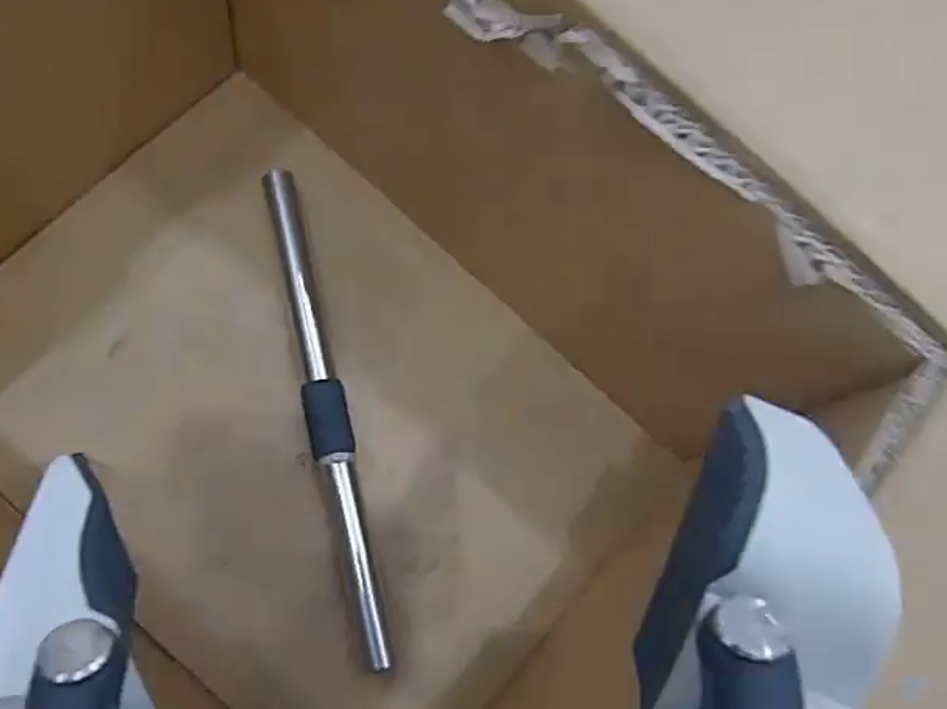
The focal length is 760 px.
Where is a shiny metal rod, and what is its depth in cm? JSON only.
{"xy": [333, 451], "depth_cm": 31.2}
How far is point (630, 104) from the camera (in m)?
0.217
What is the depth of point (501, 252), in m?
0.328
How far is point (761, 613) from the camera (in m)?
0.080
